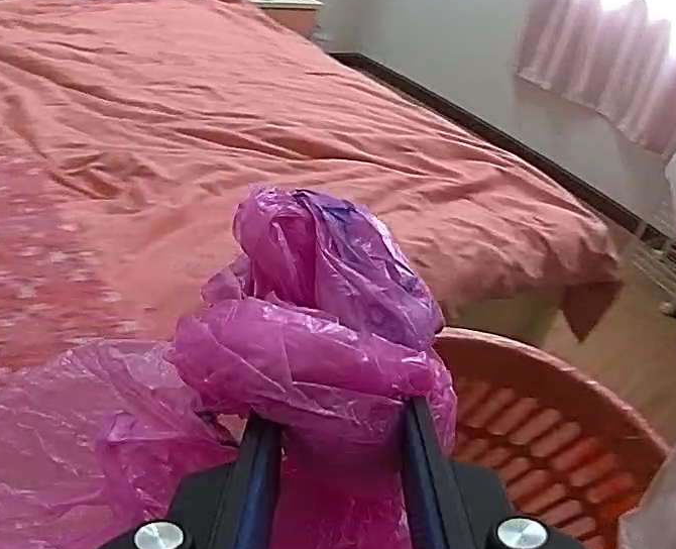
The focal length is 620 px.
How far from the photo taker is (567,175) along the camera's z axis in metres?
2.646

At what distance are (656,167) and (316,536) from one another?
2598 mm

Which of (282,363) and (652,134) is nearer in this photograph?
(282,363)

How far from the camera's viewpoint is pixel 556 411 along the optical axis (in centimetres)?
44.0

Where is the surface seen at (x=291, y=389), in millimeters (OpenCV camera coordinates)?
(-8, 20, 110)

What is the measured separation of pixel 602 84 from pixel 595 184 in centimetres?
44.1

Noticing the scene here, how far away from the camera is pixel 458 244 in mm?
1001

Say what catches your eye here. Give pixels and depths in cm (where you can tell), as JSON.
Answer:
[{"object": "orange basket", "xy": [548, 425], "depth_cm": 44.4}, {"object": "magenta plastic bag", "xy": [316, 304]}, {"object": "salmon cover", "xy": [164, 102], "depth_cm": 130.4}]

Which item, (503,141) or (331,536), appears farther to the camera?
(503,141)

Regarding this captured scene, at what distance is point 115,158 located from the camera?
40.40 inches

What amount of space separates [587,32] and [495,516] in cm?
272.1

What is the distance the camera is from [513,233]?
1108mm

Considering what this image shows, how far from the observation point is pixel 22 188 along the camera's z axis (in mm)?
438

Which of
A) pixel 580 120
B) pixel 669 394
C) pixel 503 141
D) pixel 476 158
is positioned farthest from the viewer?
pixel 503 141

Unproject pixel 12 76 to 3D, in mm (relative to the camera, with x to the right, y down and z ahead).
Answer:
(-768, -464, 1273)

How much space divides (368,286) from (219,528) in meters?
0.069

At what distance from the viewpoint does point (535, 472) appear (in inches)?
17.95

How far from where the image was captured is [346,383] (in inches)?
4.43
